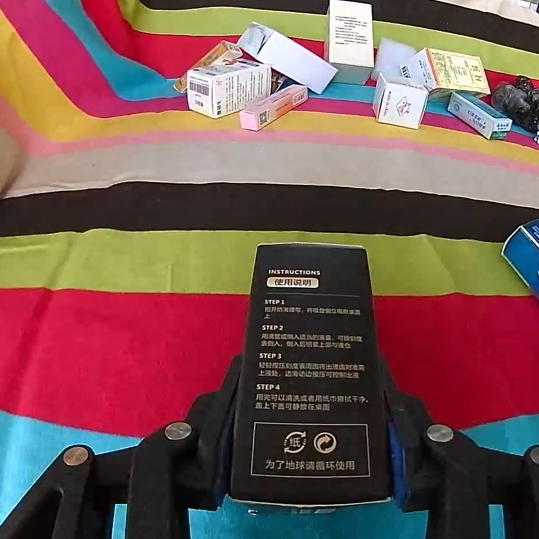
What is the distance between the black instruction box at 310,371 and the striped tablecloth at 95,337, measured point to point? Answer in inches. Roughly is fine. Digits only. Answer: 4
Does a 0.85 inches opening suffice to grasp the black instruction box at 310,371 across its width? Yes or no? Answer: No
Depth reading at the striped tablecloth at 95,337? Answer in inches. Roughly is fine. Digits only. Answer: 5
